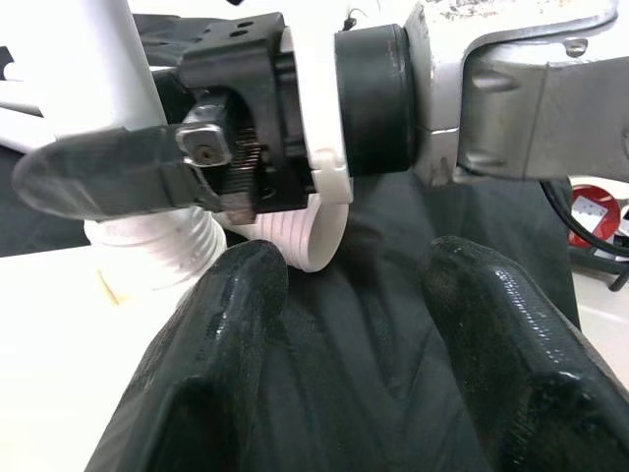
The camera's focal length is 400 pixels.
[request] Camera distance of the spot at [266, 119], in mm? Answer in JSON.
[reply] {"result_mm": 104}
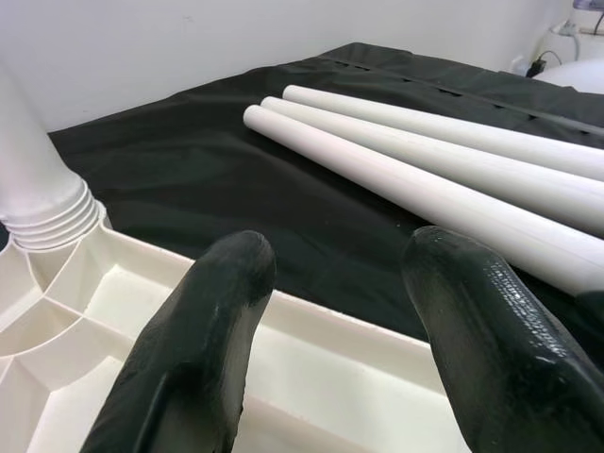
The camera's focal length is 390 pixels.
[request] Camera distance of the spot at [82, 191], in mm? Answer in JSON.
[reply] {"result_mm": 230}
